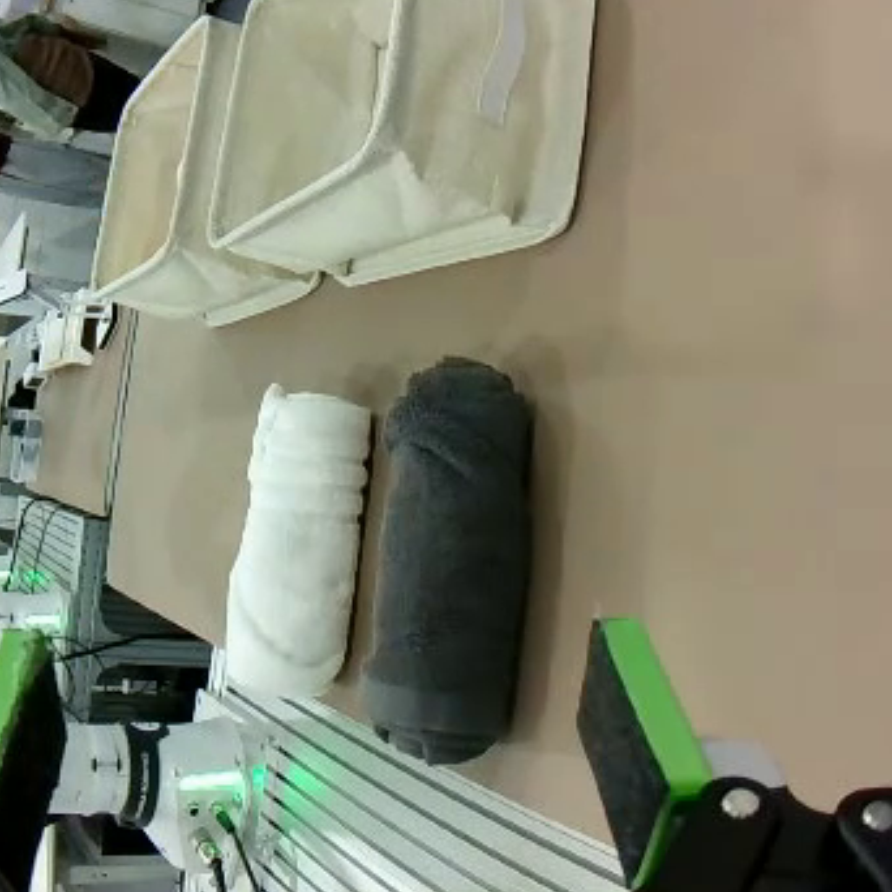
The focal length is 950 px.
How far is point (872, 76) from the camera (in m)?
0.343
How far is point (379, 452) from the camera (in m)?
0.657
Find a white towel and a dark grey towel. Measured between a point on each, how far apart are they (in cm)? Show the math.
White towel: at (298, 551), depth: about 62.5 cm
Dark grey towel: at (436, 684), depth: about 46.1 cm
Difference in the image plane: about 8.7 cm
Depth difference = 62.5 - 46.1 = 16.4 cm
Distance = sqrt(difference in the image plane^2 + depth difference^2) = sqrt(8.7^2 + 16.4^2) = 18.6 cm
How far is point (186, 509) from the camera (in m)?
1.005
